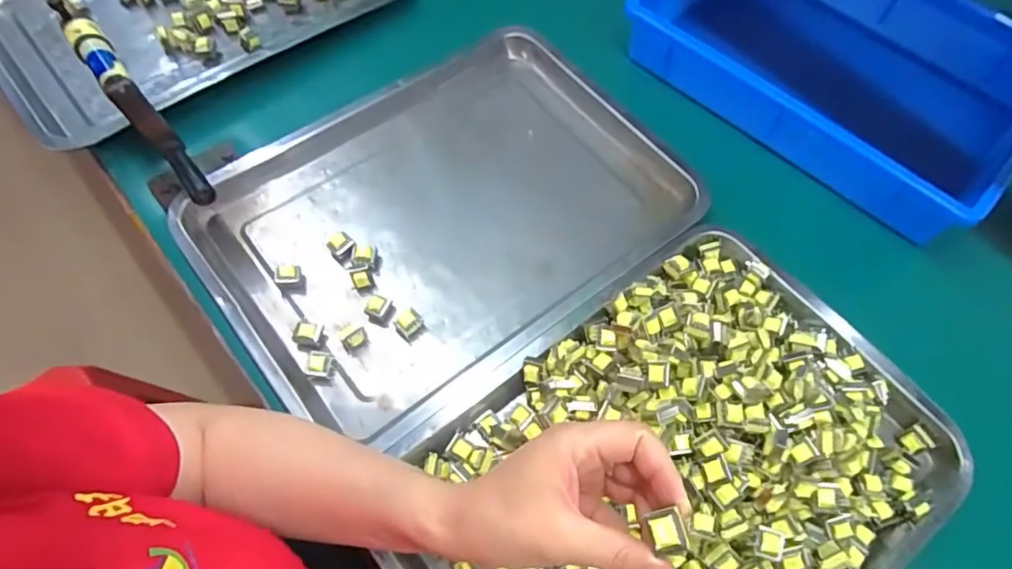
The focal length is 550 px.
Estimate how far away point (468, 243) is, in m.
0.47
